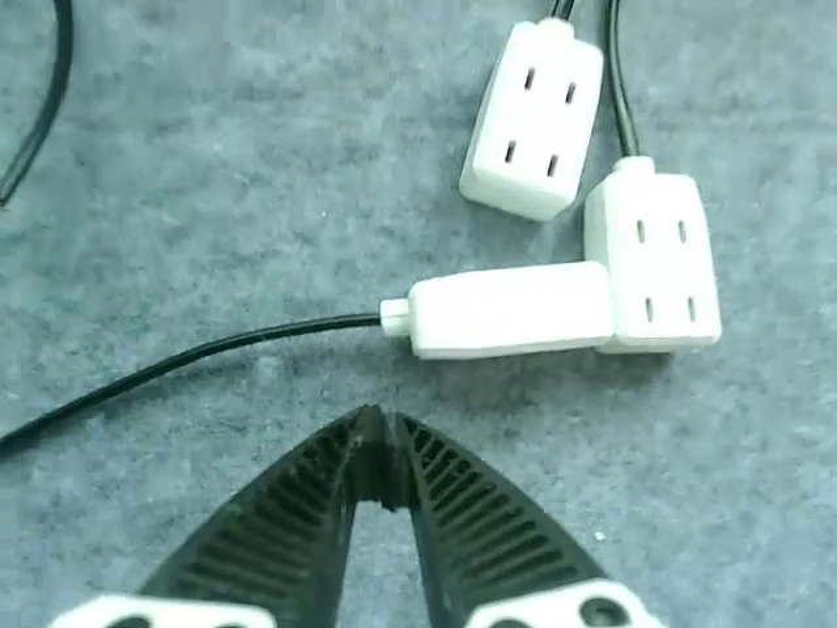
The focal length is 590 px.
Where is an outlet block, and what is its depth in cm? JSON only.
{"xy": [653, 262], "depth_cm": 15.5}
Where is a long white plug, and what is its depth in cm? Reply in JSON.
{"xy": [509, 310], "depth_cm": 14.3}
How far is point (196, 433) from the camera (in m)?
0.155
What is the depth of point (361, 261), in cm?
16.6
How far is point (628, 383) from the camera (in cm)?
17.1
